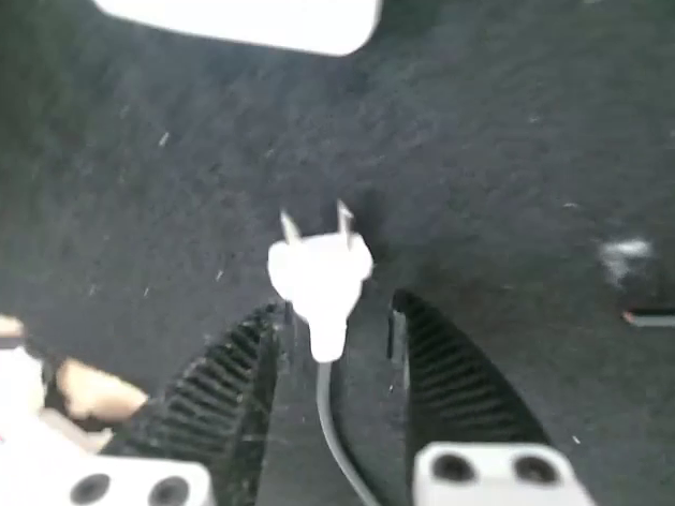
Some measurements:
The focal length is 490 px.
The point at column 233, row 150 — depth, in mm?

The camera is 116 mm from the point at column 233, row 150.

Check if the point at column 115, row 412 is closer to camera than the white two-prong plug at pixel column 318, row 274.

No

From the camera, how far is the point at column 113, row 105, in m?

The depth is 0.114 m.

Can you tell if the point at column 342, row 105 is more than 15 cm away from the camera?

No

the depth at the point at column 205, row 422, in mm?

About 88 mm.

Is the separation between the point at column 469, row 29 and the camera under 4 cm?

No

